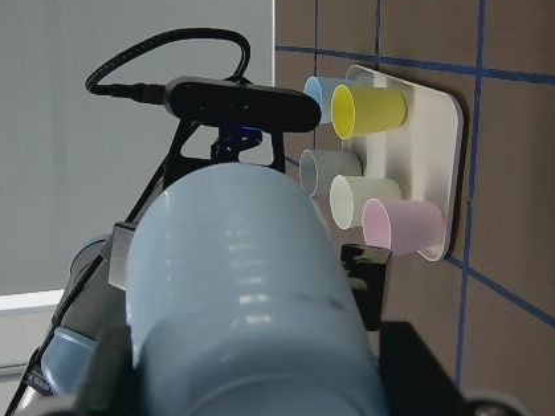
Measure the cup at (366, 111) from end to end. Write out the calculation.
True span ≈ 10.3 cm
Endpoints: (331, 111), (405, 111)
Span in pixels = 405 - 331 = 74 px
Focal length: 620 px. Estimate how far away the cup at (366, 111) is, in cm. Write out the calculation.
Depth = focal length * true span / span in pixels = 620 * 10.3 / 74 = 86.3 cm
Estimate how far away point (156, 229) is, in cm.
18.8
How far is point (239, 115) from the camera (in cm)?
34.2
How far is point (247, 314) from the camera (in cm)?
13.7
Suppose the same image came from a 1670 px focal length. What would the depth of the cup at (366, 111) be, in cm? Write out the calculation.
Depth = focal length * true span / span in pixels = 1670 * 10.3 / 74 = 232.4 cm
